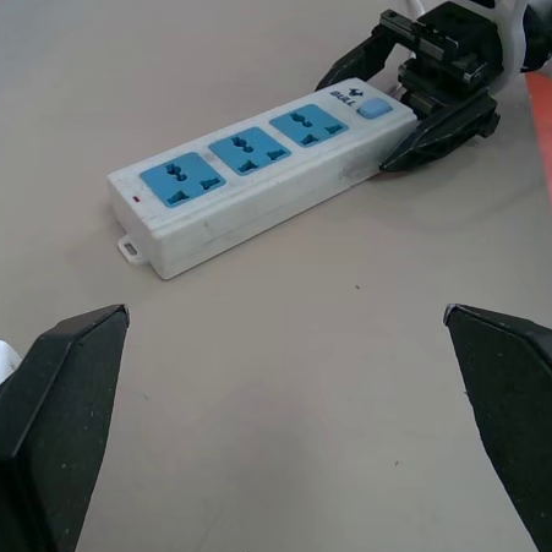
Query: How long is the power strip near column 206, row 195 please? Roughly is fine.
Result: 7 inches
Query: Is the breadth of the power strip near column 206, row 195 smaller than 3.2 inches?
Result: yep
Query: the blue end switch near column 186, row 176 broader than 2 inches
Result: nope
